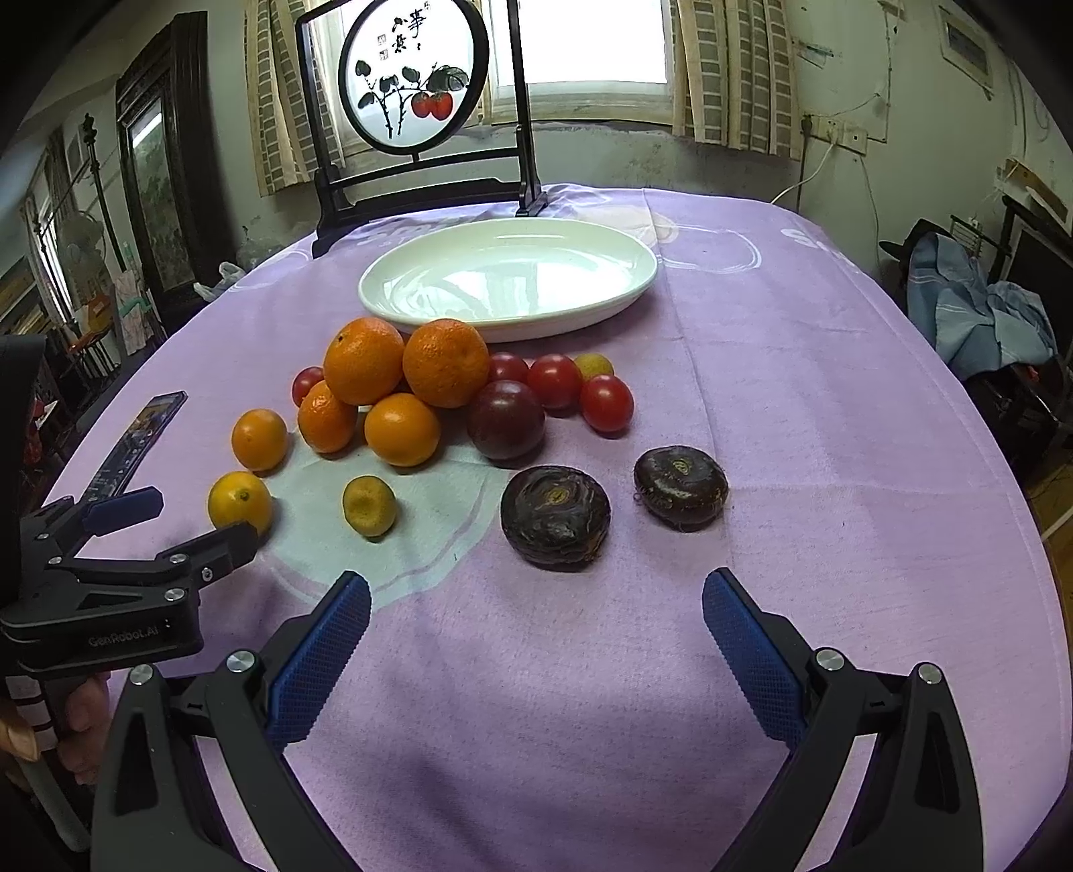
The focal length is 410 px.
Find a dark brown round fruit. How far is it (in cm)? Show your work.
Location: (504, 419)
Edges: (487, 384), (522, 453)
Span in pixels = sqrt((522 - 487)**2 + (453 - 384)**2) = 77 px
True span ~ 3.6 cm
Distance = focal length * true span / span in pixels = 410 * 3.6 / 77 = 19.2 cm
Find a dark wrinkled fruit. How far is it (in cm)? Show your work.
Location: (553, 510)
Edges: (501, 517), (609, 517)
Span in pixels = 609 - 501 = 108 px
True span ~ 4.3 cm
Distance = focal length * true span / span in pixels = 410 * 4.3 / 108 = 16.3 cm
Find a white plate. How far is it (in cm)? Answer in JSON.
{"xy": [512, 277], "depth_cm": 35.4}
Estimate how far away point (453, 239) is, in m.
0.39
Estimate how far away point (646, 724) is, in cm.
11.6
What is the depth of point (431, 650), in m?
0.14
